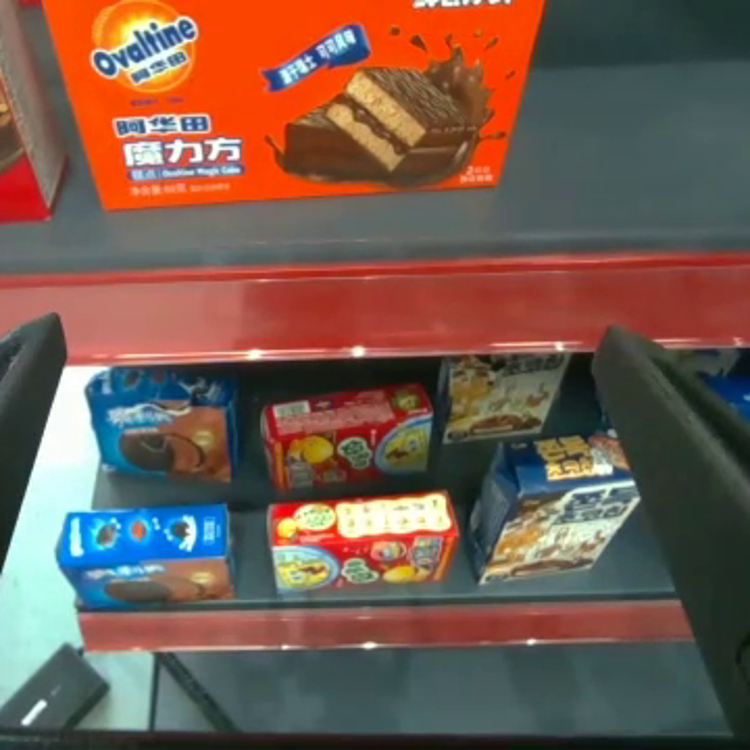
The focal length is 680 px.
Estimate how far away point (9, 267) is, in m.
0.26
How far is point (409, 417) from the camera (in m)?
0.54
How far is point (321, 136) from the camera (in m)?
0.25
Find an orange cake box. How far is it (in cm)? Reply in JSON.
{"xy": [346, 96], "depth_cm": 23.8}
